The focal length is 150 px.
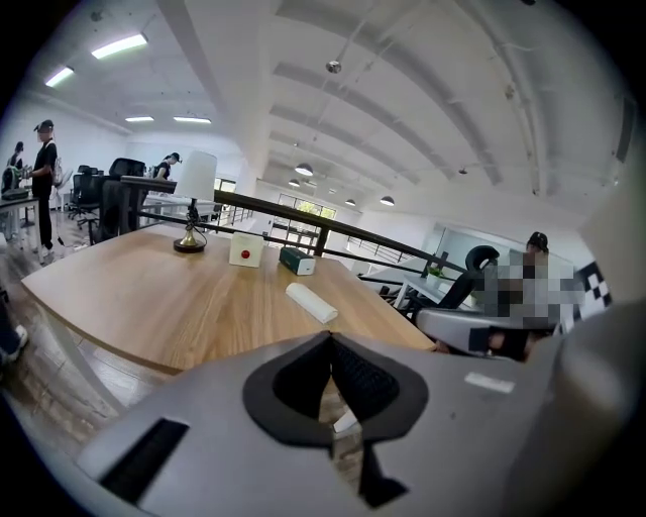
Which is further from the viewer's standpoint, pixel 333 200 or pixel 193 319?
pixel 333 200

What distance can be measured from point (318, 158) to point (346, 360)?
6.118 m

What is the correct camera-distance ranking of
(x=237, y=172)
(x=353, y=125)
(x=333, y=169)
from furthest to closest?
(x=333, y=169)
(x=237, y=172)
(x=353, y=125)

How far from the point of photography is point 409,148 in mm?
3402

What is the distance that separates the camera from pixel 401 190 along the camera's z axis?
5446 millimetres

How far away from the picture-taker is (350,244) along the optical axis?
6.732 metres

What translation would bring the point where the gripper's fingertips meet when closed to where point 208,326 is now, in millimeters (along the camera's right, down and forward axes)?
(-238, 84, 134)

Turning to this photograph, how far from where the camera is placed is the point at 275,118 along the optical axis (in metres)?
3.363

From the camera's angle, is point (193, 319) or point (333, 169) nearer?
point (193, 319)

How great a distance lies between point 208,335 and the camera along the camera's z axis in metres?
0.225

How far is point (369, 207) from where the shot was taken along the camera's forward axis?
21.018 ft

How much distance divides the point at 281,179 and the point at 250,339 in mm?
6744

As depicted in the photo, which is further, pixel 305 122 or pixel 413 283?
pixel 305 122

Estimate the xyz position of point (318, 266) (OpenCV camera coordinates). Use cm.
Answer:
(-3.5, 4.7, 82.9)

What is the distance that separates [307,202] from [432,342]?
21.837ft

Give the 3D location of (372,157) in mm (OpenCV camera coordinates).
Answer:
(1533, -3208, 4236)

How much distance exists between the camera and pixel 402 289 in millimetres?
1393

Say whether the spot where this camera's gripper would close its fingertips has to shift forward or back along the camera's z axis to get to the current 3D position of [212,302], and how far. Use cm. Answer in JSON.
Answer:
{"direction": "forward", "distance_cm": 20.1}

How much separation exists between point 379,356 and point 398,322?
1.618 ft

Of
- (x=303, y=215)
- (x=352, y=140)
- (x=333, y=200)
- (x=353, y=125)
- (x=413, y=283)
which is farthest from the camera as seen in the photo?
(x=333, y=200)

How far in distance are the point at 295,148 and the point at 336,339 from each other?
20.066 ft

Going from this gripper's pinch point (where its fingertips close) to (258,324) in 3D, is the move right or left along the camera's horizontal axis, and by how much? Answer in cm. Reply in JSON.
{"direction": "left", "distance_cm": 15.2}

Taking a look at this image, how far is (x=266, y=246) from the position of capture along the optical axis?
87.5 centimetres

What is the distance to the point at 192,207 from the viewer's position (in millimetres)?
480

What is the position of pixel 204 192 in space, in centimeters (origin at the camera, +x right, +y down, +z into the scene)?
(-45.7, -24.7, 46.5)

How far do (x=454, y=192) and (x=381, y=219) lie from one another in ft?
9.800

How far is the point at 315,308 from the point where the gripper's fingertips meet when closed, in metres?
0.301
